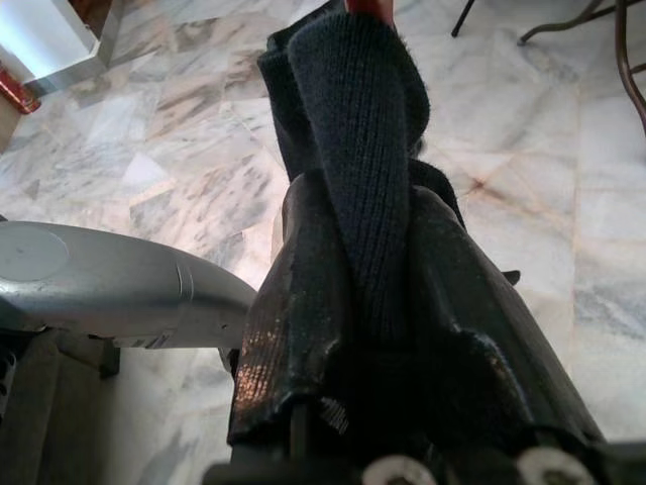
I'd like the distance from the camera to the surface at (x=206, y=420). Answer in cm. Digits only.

83.2

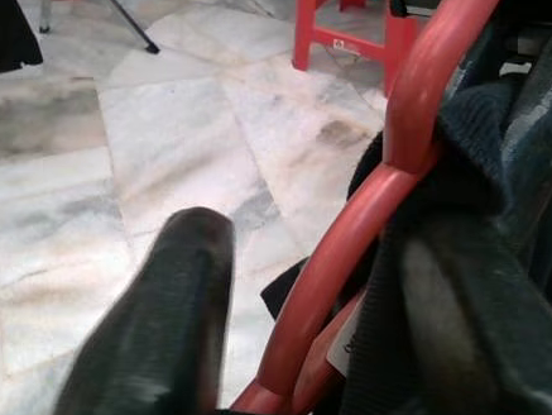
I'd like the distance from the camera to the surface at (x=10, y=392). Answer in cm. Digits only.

89.0

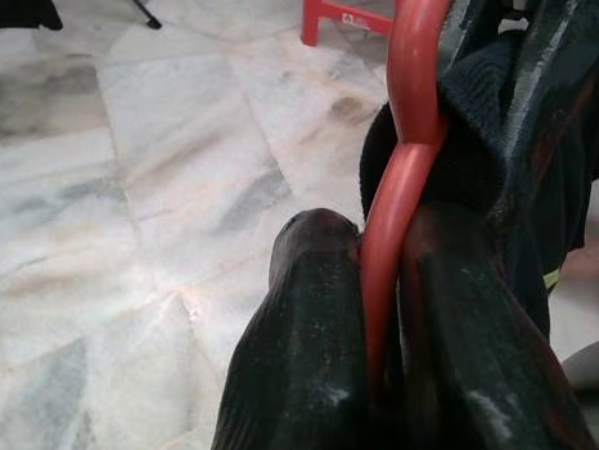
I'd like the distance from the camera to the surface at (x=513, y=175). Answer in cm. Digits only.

8.7

